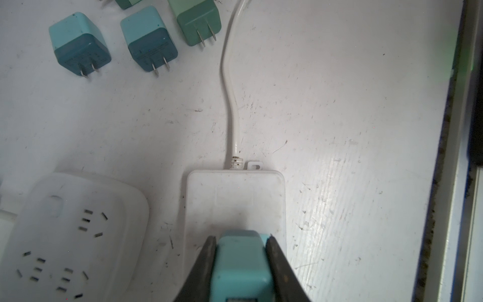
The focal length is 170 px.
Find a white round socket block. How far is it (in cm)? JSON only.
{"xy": [73, 249], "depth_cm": 13.2}
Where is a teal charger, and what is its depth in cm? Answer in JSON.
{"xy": [150, 43], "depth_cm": 16.4}
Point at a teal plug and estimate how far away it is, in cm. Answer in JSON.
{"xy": [81, 51], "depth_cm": 17.1}
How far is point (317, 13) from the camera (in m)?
0.186
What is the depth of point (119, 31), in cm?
19.9
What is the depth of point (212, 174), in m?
0.135
